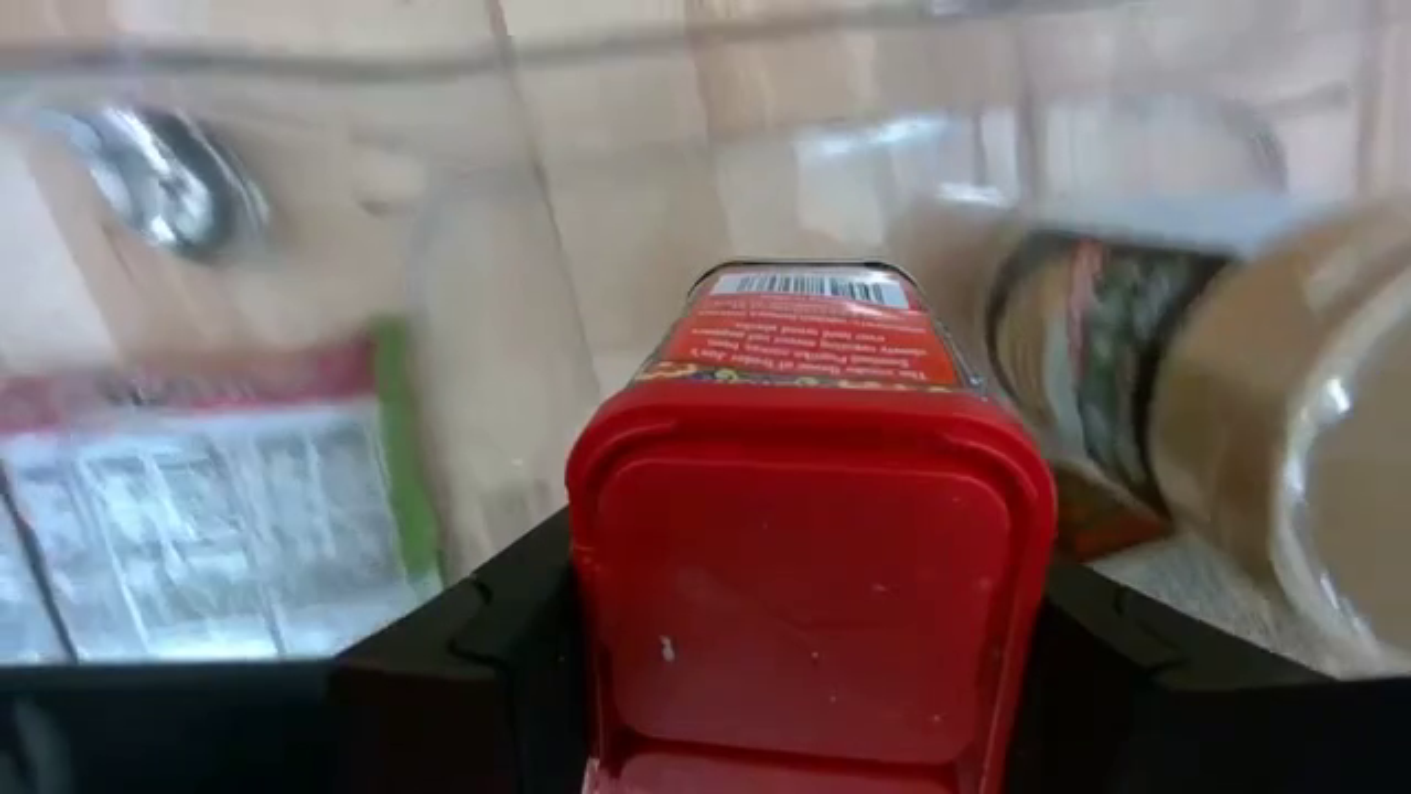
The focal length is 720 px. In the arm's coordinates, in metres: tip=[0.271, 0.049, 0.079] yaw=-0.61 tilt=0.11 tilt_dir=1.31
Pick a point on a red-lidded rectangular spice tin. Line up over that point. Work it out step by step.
Red-lidded rectangular spice tin: pixel (814, 477)
Going straight down, the gripper lands at: (776, 522)
Gap right in the image ≈ 0.001 m
Gap up in the image ≈ 0.021 m
Image right, in the arm's axes = (cos(yaw), sin(yaw)) = (cos(-0.61), sin(-0.61)) = (0.820, -0.573)
Image up, in the arm's axes = (-sin(yaw), cos(yaw)) = (0.573, 0.820)
Move = gap right × image right + gap up × image up = 0.001 × (0.820, -0.573) + 0.021 × (0.573, 0.820) = (0.013, 0.017) m
New position = tip + move = (0.271, 0.049) + (0.013, 0.017) = (0.284, 0.066) m
Distance to move = √(0.013² + 0.017²) = 0.021 m
Lined up already (within 0.02 m)? 0.021 ≥ 0.02, so no
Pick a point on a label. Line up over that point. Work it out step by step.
Label: pixel (1147, 351)
Going straight down, the gripper lands at: (776, 522)
Gap right in the image ≈ 0.056 m
Gap up in the image ≈ 0.025 m
Image right, in the arm's axes = (cos(yaw), sin(yaw)) = (cos(-0.61), sin(-0.61)) = (0.820, -0.573)
Image up, in the arm's axes = (-sin(yaw), cos(yaw)) = (0.573, 0.820)
Move = gap right × image right + gap up × image up = 0.056 × (0.820, -0.573) + 0.025 × (0.573, 0.820) = (0.060, -0.012) m
New position = tip + move = (0.271, 0.049) + (0.060, -0.012) = (0.331, 0.037) m
Distance to move = √(0.060² + (-0.012)²) = 0.061 m
Lined up already (within 0.02 m)? 0.061 ≥ 0.02, so no
